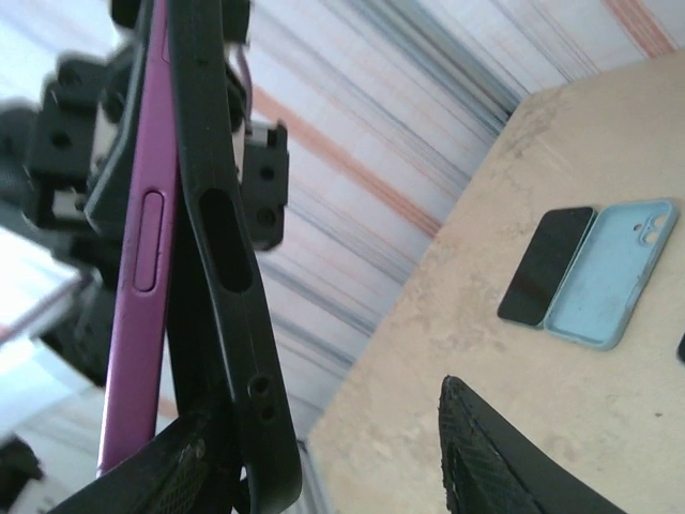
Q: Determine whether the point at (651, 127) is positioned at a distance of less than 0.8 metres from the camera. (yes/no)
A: Yes.
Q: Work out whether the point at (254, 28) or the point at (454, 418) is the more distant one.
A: The point at (254, 28).
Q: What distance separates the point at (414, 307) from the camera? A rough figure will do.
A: 0.66 metres.
